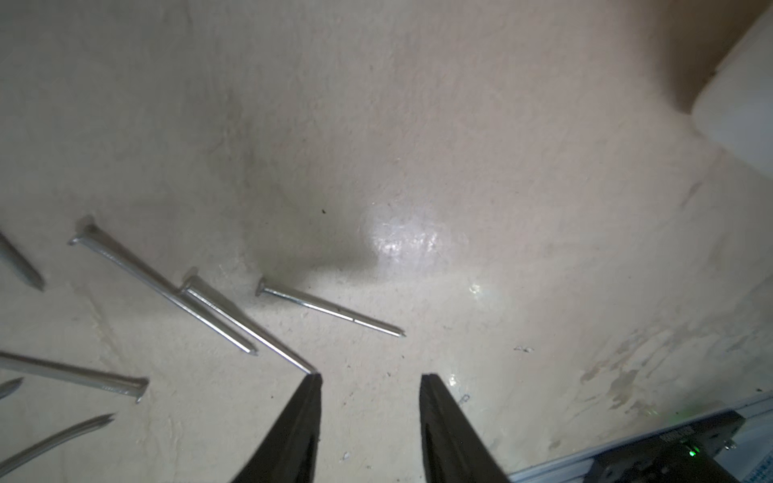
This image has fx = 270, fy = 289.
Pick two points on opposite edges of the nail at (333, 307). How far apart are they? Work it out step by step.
Real span ≈ 6.3 cm
Edge pixels: (258, 286), (391, 324)
Span in the image = √((391 − 258)² + (324 − 286)²) = 138 px
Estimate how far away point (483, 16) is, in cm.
8.8
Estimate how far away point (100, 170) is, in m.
0.081
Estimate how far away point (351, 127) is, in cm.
9.2
